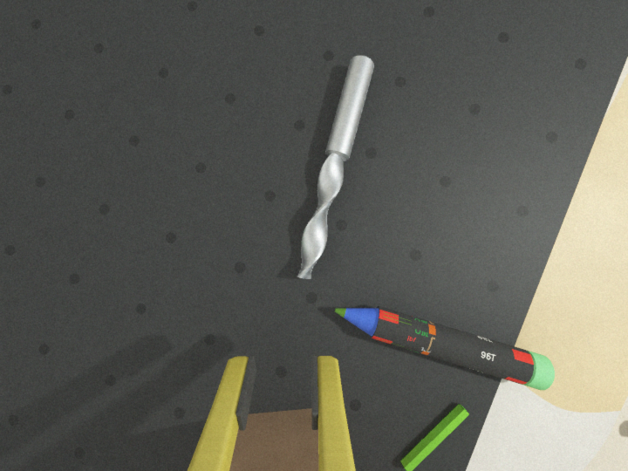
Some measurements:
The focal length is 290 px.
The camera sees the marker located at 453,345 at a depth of 0.12 metres.
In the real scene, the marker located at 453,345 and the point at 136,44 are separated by 0.21 metres, point to point.
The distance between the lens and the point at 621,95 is 0.14 metres.
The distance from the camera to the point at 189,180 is 0.15 metres.
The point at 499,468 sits 0.14 metres from the camera.
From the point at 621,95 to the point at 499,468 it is 0.19 metres.
